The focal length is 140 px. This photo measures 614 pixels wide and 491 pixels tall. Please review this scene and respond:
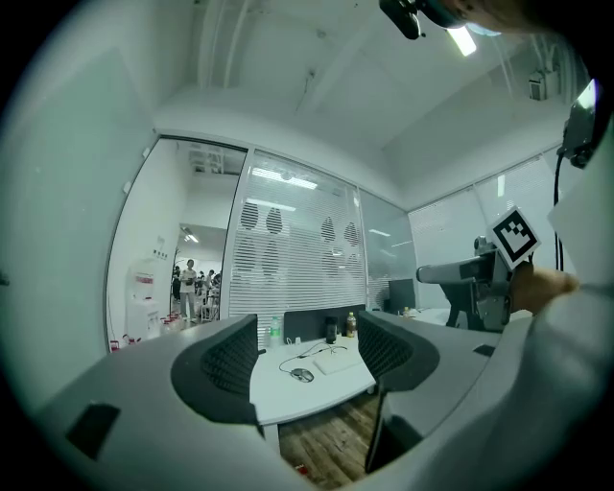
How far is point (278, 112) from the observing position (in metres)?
1.34

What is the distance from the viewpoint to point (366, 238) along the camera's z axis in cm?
152.5

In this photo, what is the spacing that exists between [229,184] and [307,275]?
2.66 metres

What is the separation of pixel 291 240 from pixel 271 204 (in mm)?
333

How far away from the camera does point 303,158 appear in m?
1.34

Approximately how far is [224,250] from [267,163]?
84.7cm

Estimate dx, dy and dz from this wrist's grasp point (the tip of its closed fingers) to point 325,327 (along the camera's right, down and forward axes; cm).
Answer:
(12.5, 55.6, 86.7)

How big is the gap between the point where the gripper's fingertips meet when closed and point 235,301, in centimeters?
93.2

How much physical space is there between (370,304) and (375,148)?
2641mm

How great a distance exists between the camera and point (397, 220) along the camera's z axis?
1.96 m

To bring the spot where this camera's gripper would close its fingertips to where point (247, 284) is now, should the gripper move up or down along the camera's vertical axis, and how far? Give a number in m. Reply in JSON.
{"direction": "down", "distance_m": 0.214}

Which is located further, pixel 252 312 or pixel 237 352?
pixel 252 312

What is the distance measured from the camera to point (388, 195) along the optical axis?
1973mm

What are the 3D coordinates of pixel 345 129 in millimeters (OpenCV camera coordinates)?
(611, -1840, 1919)

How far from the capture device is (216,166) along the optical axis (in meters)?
2.28

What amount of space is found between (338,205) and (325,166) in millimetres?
462

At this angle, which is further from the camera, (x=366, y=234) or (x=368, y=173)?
(x=368, y=173)

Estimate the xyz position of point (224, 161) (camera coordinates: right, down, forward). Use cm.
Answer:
(-150.1, -151.9, 221.7)

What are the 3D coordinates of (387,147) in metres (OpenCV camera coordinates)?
(1.612, -1.986, 2.397)

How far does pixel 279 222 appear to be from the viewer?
3.767ft

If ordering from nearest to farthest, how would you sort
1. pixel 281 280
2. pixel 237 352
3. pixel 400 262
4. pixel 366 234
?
pixel 237 352 < pixel 281 280 < pixel 366 234 < pixel 400 262

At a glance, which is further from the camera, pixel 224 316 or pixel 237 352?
pixel 224 316

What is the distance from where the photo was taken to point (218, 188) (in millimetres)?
2535

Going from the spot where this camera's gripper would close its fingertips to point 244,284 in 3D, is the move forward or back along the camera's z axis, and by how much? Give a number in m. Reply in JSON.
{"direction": "forward", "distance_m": 0.801}

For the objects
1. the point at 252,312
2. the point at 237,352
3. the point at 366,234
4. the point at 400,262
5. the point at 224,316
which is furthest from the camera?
the point at 400,262

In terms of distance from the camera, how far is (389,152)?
2.46 meters

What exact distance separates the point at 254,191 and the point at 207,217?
1.89 metres
